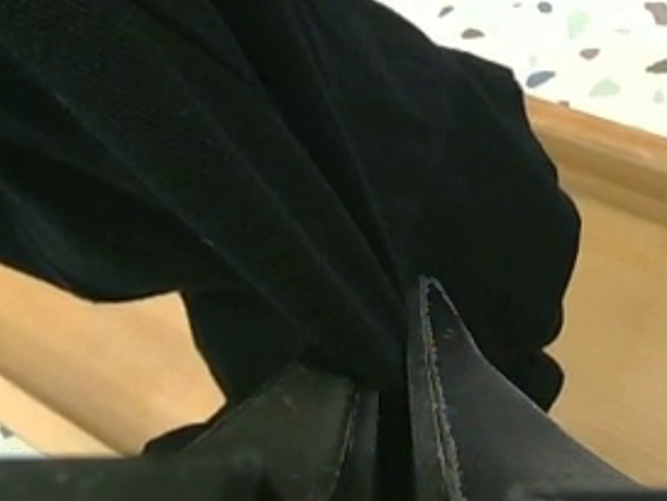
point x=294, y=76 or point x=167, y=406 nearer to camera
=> Point x=294, y=76
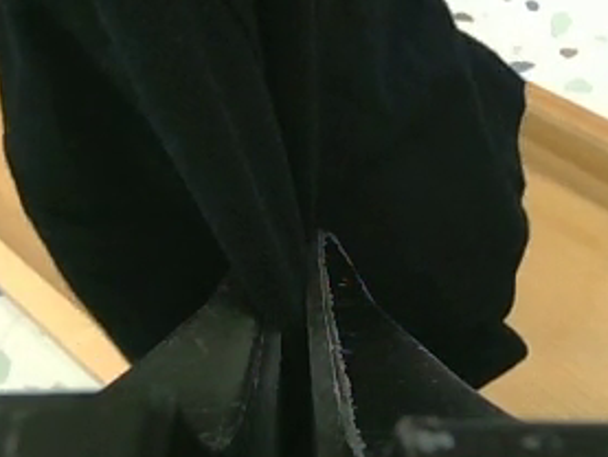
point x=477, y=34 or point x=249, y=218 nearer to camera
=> Point x=249, y=218
